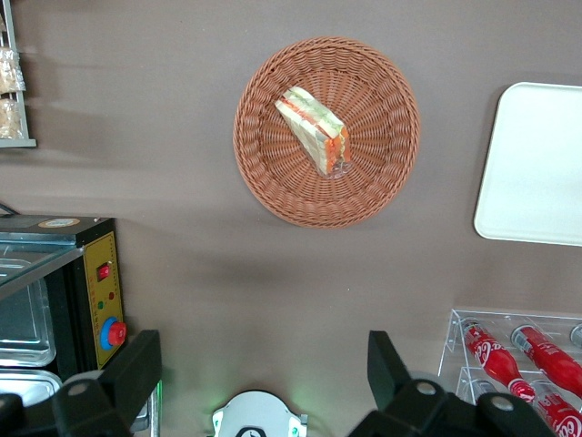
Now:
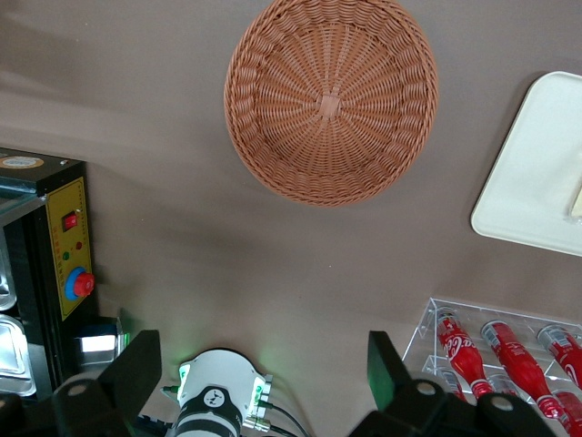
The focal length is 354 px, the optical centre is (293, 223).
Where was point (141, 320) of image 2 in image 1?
[172, 370]
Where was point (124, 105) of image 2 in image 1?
[147, 163]
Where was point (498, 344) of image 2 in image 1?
[530, 347]
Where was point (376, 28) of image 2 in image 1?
[356, 69]
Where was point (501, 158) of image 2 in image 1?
[490, 164]
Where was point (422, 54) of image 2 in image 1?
[398, 83]
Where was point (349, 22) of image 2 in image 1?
[332, 68]
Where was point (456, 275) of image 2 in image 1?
[473, 282]
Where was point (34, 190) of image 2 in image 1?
[73, 242]
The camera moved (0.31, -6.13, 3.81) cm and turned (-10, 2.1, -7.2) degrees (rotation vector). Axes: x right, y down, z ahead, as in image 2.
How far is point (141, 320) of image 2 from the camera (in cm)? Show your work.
Same point in image 1: (172, 370)
Lens distortion: small
With the camera's turn undone = (172, 370) rotated by (10, -2.1, 7.2) degrees = (151, 287)
Parallax in y = 287 − 320 = -33 px
Pixels from centre = 287 − 223 = 64 px
Depth = (focal length × move down − pixels from centre × move ahead) / parallax = (354 × (-6.13) − 64 × 3.81) / (-33) = (-2170.02 − 243.84) / (-33) = -2413.86 / (-33) = 73.1 cm
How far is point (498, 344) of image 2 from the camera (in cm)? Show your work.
Same point in image 1: (530, 347)
Lens distortion: small
With the camera's turn undone = (530, 347) rotated by (10, -2.1, 7.2) degrees = (488, 305)
Parallax in y = 305 − 344 = -39 px
Pixels from centre = 305 − 223 = 82 px
Depth = (focal length × move down − pixels from centre × move ahead) / parallax = (354 × (-6.13) − 82 × 3.81) / (-39) = (-2170.02 − 312.42) / (-39) = -2482.44 / (-39) = 63.7 cm
